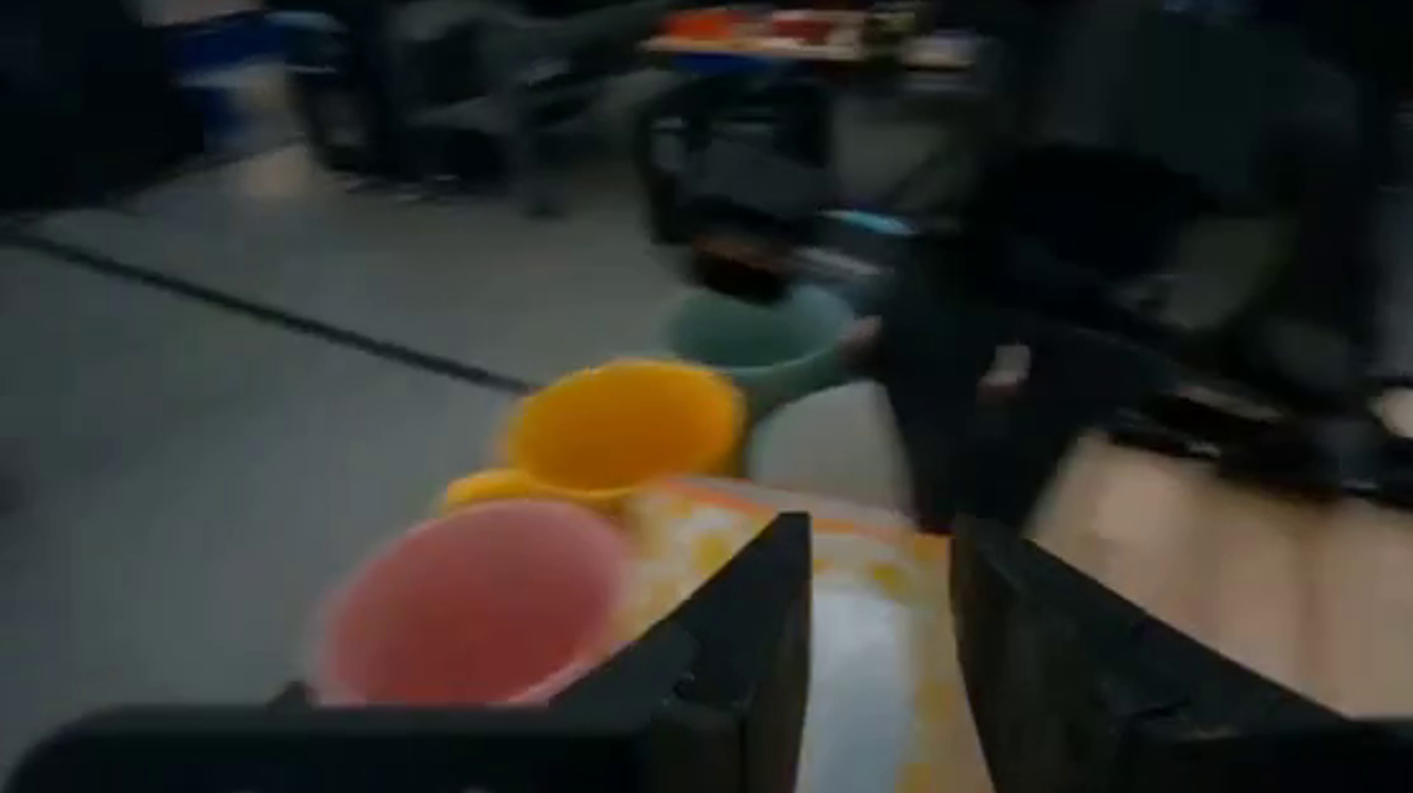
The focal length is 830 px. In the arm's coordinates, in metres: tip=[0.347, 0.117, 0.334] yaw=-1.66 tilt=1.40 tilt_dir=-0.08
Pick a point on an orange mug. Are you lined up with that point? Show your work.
Orange mug: at (618, 428)
Spot straight below the gripper: below the image
Error right in the image: about -0.097 m
Error up in the image: about 0.204 m
Image right, in the arm's axes = (cos(yaw), sin(yaw)) = (cos(-1.66), sin(-1.66)) = (-0.089, -0.996)
Image up, in the arm's axes = (-sin(yaw), cos(yaw)) = (0.996, -0.089)
Move = error right * image right + error up * image up = -0.097 * (-0.089, -0.996) + 0.204 * (0.996, -0.089) = (0.212, 0.078) m
New position = tip + move = (0.347, 0.117) + (0.212, 0.078) = (0.559, 0.195) m
Length of the move = sqrt(0.212^2 + 0.078^2) = 0.226 m
Lined up (within 0.02 m)? 0.226 >= 0.02, so no
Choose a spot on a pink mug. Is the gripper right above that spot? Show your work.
Pink mug: at (476, 603)
Spot straight below the gripper: below the image
Error right in the image: about -0.125 m
Error up in the image: about 0.114 m
Image right, in the arm's axes = (cos(yaw), sin(yaw)) = (cos(-1.66), sin(-1.66)) = (-0.089, -0.996)
Image up, in the arm's axes = (-sin(yaw), cos(yaw)) = (0.996, -0.089)
Move = error right * image right + error up * image up = -0.125 * (-0.089, -0.996) + 0.114 * (0.996, -0.089) = (0.125, 0.114) m
New position = tip + move = (0.347, 0.117) + (0.125, 0.114) = (0.472, 0.231) m
Length of the move = sqrt(0.125^2 + 0.114^2) = 0.169 m
Lined up (within 0.02 m)? 0.169 >= 0.02, so no
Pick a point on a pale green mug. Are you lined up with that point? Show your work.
Pale green mug: at (758, 334)
Spot straight below the gripper: below the image
Error right in the image: about -0.043 m
Error up in the image: about 0.281 m
Image right, in the arm's axes = (cos(yaw), sin(yaw)) = (cos(-1.66), sin(-1.66)) = (-0.089, -0.996)
Image up, in the arm's axes = (-sin(yaw), cos(yaw)) = (0.996, -0.089)
Move = error right * image right + error up * image up = -0.043 * (-0.089, -0.996) + 0.281 * (0.996, -0.089) = (0.284, 0.018) m
New position = tip + move = (0.347, 0.117) + (0.284, 0.018) = (0.631, 0.135) m
Length of the move = sqrt(0.284^2 + 0.018^2) = 0.285 m
Lined up (within 0.02 m)? 0.285 >= 0.02, so no
